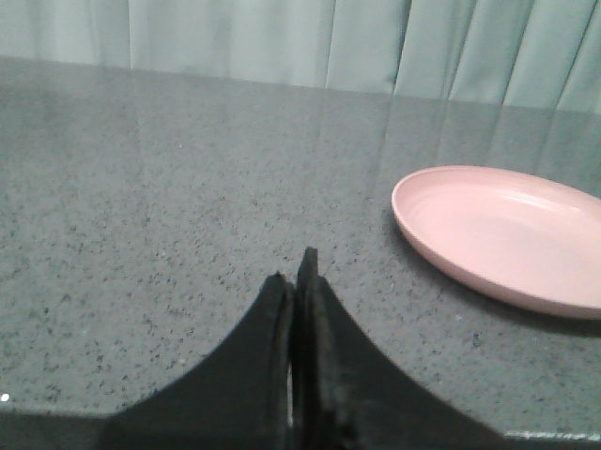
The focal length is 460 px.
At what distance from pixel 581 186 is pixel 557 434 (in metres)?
0.353

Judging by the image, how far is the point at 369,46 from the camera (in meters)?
0.744

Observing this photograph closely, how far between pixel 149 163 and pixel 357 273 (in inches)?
9.28

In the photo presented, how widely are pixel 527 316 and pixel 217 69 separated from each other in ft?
2.034

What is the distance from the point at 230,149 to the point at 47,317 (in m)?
0.272

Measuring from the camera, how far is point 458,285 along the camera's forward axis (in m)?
0.310

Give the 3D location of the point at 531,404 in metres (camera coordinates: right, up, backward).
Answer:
(0.114, -0.099, -0.229)

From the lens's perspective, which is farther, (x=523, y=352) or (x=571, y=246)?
(x=571, y=246)

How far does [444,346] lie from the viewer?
259mm

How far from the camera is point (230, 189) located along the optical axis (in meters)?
0.403

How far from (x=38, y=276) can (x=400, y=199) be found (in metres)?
0.260

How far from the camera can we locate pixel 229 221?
1.166 feet

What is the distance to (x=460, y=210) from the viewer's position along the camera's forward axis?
40.2 centimetres

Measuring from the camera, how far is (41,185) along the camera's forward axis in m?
0.378

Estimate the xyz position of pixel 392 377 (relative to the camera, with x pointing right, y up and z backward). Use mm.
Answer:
(15, -28, -74)

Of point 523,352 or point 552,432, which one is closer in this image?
point 552,432

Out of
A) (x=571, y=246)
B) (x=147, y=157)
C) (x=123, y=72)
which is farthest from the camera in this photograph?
(x=123, y=72)

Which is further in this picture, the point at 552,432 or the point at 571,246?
the point at 571,246

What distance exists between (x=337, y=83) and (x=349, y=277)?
53.0cm

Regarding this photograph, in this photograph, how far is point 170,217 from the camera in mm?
352

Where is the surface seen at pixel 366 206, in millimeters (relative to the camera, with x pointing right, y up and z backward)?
(57, -2, -400)

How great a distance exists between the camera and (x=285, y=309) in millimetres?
105

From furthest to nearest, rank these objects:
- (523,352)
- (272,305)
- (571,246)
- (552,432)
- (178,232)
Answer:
1. (571,246)
2. (178,232)
3. (523,352)
4. (552,432)
5. (272,305)
